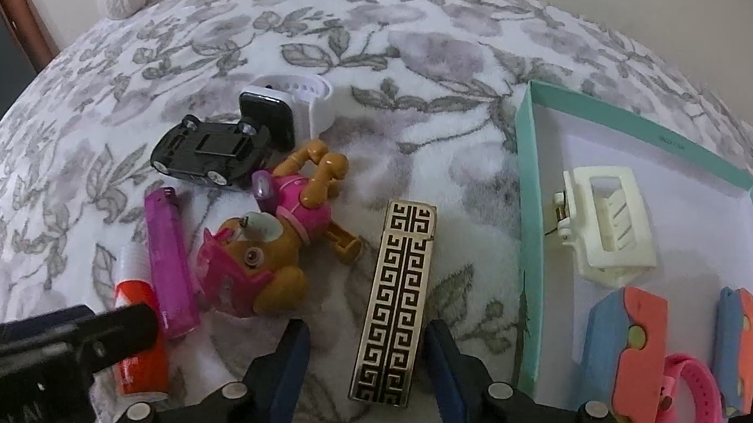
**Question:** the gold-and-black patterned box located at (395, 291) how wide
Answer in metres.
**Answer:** I'd say 0.020 metres.

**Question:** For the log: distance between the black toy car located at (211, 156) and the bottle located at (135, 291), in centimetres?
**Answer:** I'd say 7.2 centimetres.

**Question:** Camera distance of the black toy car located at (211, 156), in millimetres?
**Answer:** Roughly 143 millimetres from the viewpoint.

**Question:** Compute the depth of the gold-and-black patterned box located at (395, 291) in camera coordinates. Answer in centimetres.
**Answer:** Roughly 11.8 centimetres from the viewpoint.

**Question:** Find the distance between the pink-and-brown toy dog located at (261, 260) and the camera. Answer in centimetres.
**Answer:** I'd say 11.2 centimetres.

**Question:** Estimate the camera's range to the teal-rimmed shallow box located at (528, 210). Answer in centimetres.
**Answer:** It's 12.9 centimetres away.

